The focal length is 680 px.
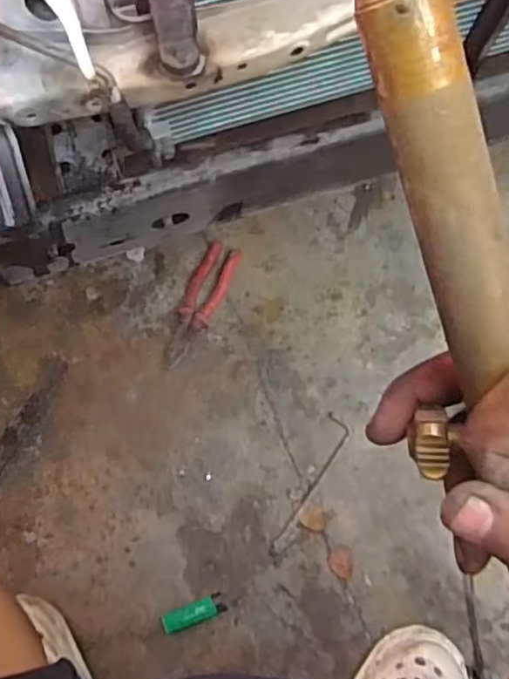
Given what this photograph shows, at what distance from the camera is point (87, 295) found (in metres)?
0.967

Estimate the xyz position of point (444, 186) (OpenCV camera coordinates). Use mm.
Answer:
(61, -49, 219)

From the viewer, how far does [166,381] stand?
94.0cm

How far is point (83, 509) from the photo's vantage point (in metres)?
0.898

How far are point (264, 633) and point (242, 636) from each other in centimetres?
2.7

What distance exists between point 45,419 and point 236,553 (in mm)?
308

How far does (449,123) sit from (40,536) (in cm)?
81.4

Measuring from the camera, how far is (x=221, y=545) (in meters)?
0.900

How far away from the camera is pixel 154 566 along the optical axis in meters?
0.888

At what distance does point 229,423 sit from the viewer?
93.6 cm

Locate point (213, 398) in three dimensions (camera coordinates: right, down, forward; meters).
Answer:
(-0.058, 0.080, 0.941)

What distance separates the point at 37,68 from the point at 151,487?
579 millimetres

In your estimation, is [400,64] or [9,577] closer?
[400,64]

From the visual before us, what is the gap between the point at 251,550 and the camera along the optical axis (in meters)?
0.899

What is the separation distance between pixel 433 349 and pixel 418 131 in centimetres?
77.0

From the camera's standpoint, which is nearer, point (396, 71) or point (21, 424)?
point (396, 71)

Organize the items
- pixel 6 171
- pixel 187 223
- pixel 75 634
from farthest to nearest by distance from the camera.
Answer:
pixel 75 634
pixel 187 223
pixel 6 171

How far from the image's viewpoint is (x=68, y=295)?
964 millimetres

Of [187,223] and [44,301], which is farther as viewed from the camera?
[44,301]

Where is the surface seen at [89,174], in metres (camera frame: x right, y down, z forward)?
(-0.147, -0.146, 0.589)

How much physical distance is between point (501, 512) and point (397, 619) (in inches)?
28.12

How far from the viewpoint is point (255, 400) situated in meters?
0.943

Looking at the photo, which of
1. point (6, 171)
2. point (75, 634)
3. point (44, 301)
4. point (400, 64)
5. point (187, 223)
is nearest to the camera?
point (400, 64)
